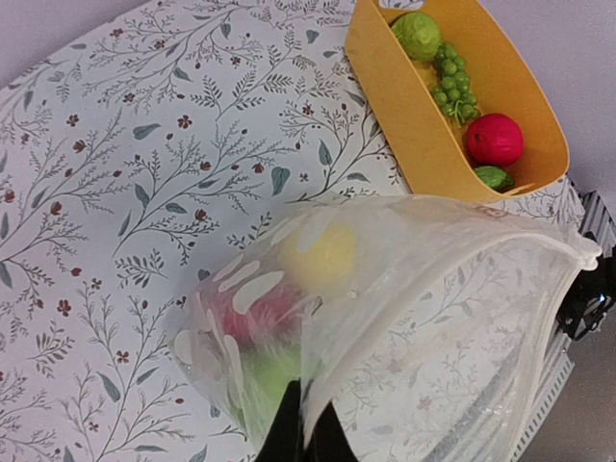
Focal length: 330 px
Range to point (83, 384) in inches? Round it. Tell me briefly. That's 10 inches.
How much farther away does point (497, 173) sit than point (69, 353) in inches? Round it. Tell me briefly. It's 4 inches farther away.
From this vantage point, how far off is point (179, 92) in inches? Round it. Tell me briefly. Its depth is about 13 inches.
